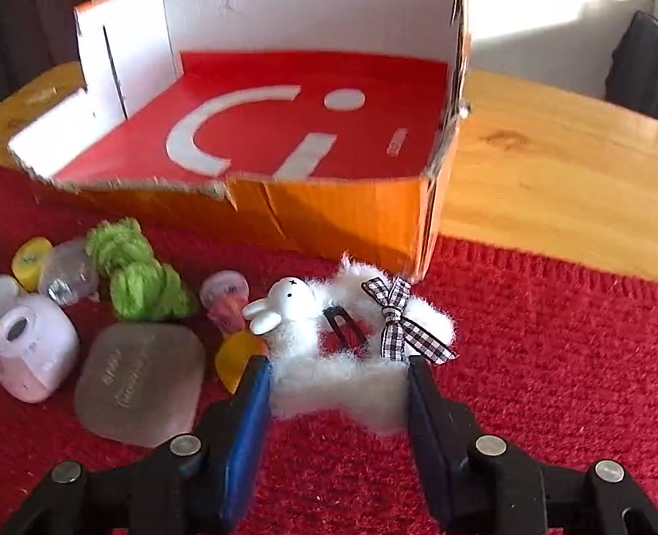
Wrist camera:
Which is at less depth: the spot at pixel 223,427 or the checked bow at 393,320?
The spot at pixel 223,427.
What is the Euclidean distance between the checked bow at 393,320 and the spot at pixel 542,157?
7.8 inches.
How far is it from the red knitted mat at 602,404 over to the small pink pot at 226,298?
6.1 inches.
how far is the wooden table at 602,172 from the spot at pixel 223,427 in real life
11.0 inches.
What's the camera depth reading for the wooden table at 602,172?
9.2 inches.
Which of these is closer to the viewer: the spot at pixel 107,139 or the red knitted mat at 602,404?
The red knitted mat at 602,404.
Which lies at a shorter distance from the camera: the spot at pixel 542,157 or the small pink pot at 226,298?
The small pink pot at 226,298.
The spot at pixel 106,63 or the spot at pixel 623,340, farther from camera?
The spot at pixel 106,63.
